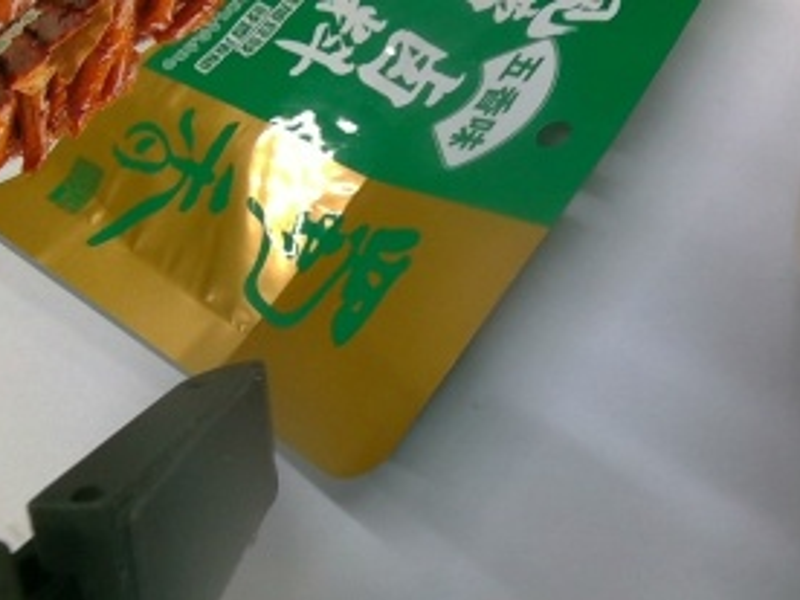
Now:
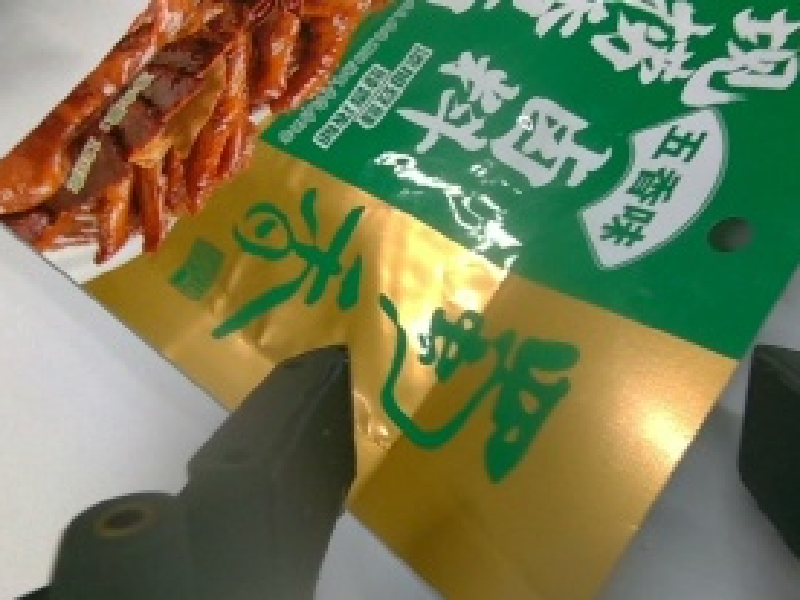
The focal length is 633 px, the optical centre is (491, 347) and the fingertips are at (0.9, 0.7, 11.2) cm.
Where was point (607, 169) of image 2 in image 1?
[460, 91]
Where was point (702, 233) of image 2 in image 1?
[532, 135]
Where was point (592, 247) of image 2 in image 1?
[441, 152]
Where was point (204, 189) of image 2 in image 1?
[86, 112]
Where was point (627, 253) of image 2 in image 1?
[469, 155]
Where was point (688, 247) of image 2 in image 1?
[519, 147]
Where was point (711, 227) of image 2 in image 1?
[539, 130]
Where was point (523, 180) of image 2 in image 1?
[386, 100]
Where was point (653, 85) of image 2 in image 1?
[505, 23]
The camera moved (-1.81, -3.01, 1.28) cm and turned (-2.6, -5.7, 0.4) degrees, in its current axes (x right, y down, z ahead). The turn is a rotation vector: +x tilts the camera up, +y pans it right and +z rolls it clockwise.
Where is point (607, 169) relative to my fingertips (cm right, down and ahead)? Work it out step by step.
In image 1: (460, 91)
Lens distortion: small
Without the rotation = (460, 91) rotated by (2.6, 5.7, -0.4) degrees = (521, 57)
Disparity in y = 57 - 169 = -112 px
Pixels from centre = 57 - 347 = -290 px
Depth = (focal length × move down - pixels from centre × move ahead) / disparity = (633 × (-3.01) - (-290) × 1.28) / (-112) = (-1905.33 - (-371.2)) / (-112) = -1534.13 / (-112) = 13.7 cm
Right of the camera = (x - centre x) × depth / focal length = (607 - 491) × 13.7 / 633 = 2.5 cm
Down from the camera = (y - centre y) × depth / focal length = (169 - 347) × 13.7 / 633 = -3.9 cm
Offset = (right, down, depth) - fingertips = (2.5, -3.9, 13.7) - (0.9, 0.7, 11.2) = (1.6, -4.6, 2.5) cm
Between the fingers? no
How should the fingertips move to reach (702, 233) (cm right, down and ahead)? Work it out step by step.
In image 1: (532, 135)
Lens distortion: small
Without the rotation = (532, 135) rotated by (2.6, 5.7, -0.4) degrees = (595, 99)
Disparity in y = 99 - 233 = -134 px
Pixels from centre = 99 - 347 = -248 px
Depth = (focal length × move down - pixels from centre × move ahead) / disparity = (633 × (-3.01) - (-248) × 1.28) / (-134) = (-1905.33 - (-317.44)) / (-134) = -1587.89 / (-134) = 11.8 cm
Right of the camera = (x - centre x) × depth / focal length = (702 - 491) × 11.8 / 633 = 3.9 cm
Down from the camera = (y - centre y) × depth / focal length = (233 - 347) × 11.8 / 633 = -2.1 cm
Offset = (right, down, depth) - fingertips = (3.9, -2.1, 11.8) - (0.9, 0.7, 11.2) = (3.0, -2.8, 0.6) cm
Between the fingers? no
